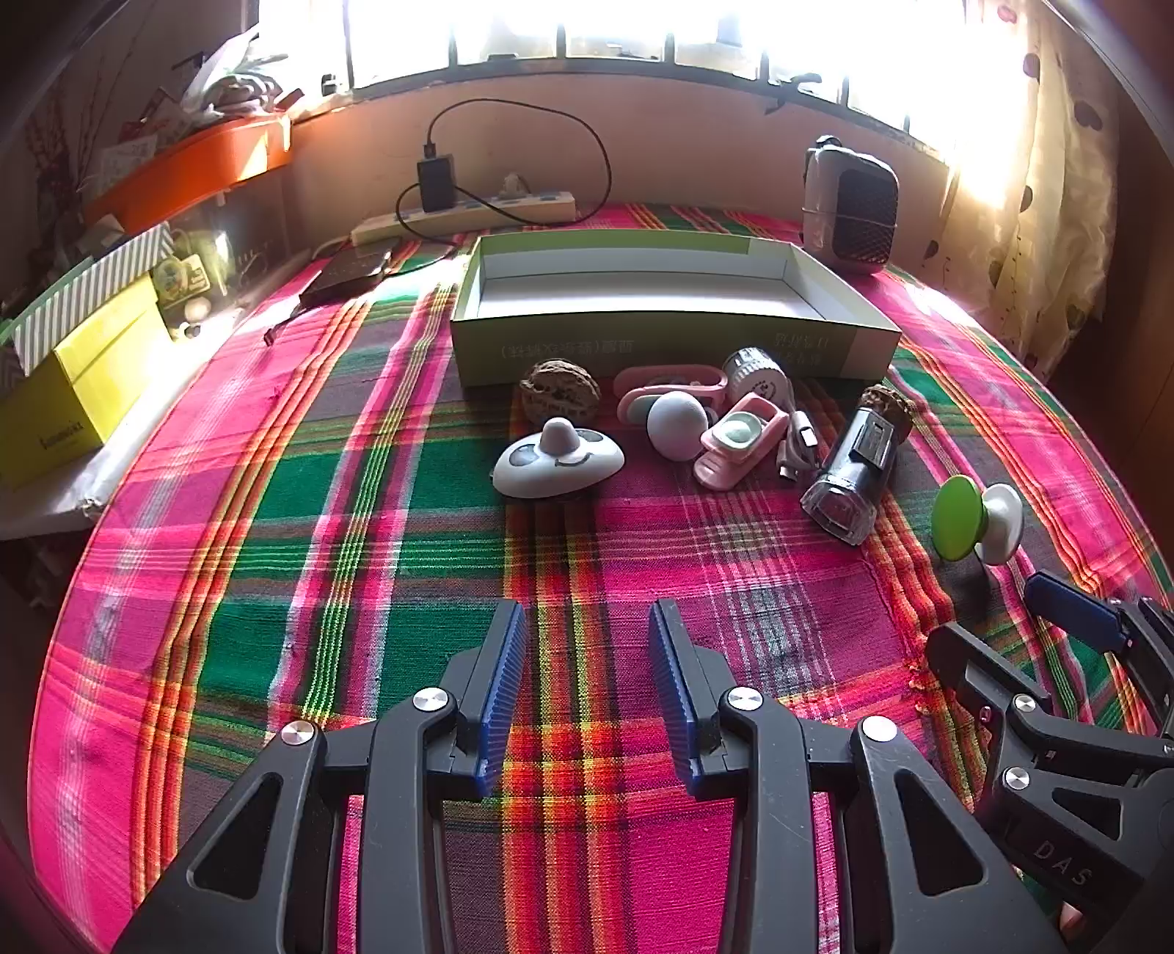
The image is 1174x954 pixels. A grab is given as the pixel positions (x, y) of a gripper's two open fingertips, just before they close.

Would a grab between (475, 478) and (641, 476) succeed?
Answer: Yes

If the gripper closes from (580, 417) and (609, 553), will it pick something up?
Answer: No

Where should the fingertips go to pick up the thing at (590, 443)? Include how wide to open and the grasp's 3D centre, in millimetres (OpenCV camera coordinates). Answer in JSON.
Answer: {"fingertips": [[480, 448], [653, 517]], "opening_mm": 70, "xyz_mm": [-10, -7, 157]}

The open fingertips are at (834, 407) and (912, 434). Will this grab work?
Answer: Yes

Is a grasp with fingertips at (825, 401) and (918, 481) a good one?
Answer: Yes

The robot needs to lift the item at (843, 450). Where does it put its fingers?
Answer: [[816, 403], [903, 542]]

